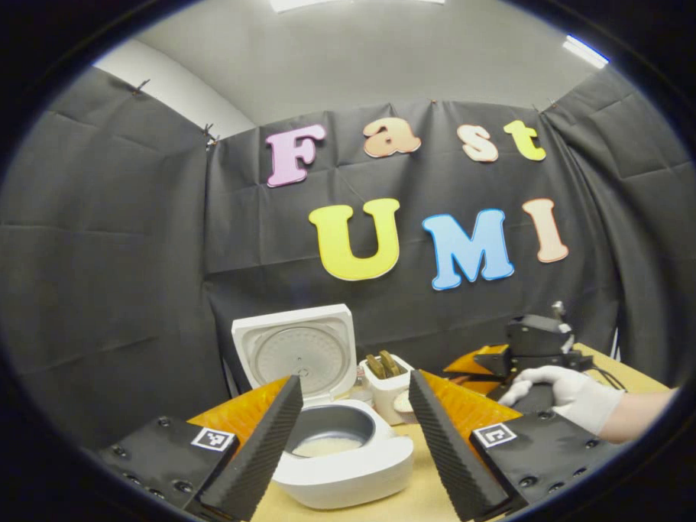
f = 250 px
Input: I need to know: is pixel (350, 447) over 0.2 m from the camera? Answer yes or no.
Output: Yes
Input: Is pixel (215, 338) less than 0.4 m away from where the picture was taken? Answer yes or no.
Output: No
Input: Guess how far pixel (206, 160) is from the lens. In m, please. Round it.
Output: 0.99 m
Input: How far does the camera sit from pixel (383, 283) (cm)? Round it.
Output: 92 cm
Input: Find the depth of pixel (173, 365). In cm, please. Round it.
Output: 62 cm
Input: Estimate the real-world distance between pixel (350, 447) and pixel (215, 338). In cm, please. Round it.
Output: 73 cm
